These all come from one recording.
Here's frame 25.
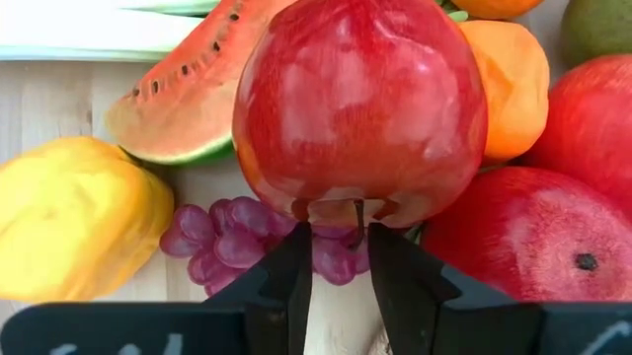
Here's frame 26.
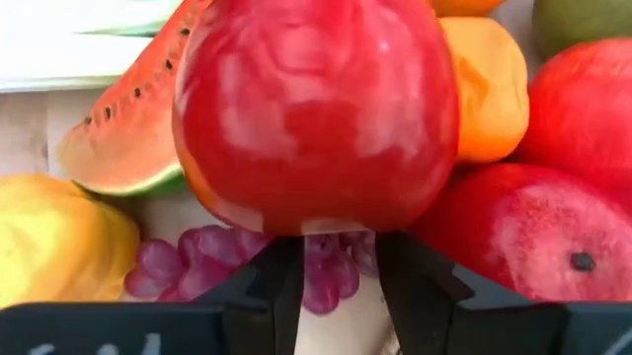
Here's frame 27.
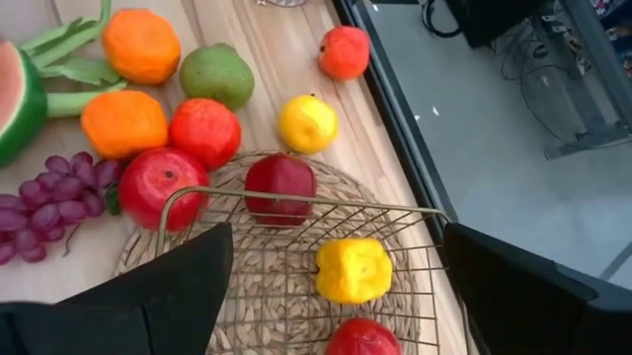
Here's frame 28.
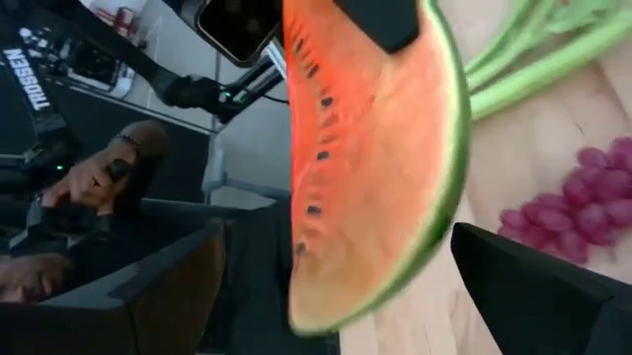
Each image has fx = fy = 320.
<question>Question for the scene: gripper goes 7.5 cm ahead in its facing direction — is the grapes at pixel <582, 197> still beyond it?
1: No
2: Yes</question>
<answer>2</answer>
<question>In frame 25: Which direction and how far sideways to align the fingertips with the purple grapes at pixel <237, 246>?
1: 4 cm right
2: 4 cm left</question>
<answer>2</answer>
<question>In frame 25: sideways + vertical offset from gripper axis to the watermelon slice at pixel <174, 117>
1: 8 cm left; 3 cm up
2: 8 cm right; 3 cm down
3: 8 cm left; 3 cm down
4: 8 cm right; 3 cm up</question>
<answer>1</answer>
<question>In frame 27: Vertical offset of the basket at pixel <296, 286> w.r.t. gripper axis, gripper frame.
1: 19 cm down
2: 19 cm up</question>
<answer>1</answer>
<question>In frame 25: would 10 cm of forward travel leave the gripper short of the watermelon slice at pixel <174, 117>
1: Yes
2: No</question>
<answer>2</answer>
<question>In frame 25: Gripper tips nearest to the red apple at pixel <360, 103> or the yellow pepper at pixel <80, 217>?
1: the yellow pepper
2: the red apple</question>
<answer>2</answer>
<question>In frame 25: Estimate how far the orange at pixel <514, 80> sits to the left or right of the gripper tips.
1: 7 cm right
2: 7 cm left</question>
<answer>1</answer>
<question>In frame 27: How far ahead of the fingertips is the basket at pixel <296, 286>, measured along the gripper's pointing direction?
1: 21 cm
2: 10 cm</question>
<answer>1</answer>
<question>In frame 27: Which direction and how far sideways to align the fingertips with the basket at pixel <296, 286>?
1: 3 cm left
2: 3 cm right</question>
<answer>1</answer>
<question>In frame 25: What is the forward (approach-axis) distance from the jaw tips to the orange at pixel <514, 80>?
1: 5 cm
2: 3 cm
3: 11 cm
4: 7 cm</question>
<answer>2</answer>
